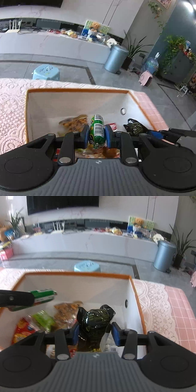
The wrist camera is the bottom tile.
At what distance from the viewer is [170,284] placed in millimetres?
1103

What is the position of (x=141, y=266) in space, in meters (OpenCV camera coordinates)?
(0.559, -0.355, 1.349)

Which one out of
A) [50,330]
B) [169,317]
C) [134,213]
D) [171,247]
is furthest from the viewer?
[134,213]

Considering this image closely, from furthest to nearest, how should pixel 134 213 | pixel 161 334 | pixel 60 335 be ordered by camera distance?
pixel 134 213 > pixel 161 334 > pixel 60 335

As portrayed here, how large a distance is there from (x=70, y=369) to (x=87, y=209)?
176.1 centimetres

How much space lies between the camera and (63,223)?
4.682 feet

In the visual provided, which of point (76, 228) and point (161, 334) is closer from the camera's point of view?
point (161, 334)

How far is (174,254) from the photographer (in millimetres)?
1408

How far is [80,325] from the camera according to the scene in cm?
12.9

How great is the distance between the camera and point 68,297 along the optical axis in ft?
1.024

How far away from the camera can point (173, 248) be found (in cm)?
106.5

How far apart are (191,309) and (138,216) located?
4.953 feet

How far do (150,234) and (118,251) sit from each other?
55.2 cm

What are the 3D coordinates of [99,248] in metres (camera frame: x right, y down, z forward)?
(0.027, -0.618, 1.477)

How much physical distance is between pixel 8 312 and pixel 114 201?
5.531ft

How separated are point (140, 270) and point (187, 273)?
0.952 meters

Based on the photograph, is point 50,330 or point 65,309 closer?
point 50,330

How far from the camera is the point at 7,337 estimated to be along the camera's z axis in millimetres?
186

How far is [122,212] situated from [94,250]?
709mm

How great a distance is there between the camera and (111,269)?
4.079ft

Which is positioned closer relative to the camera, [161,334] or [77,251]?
[161,334]

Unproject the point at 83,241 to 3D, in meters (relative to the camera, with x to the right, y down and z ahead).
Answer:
(-0.191, -0.718, 1.427)

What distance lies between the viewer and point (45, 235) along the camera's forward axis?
138.3 centimetres
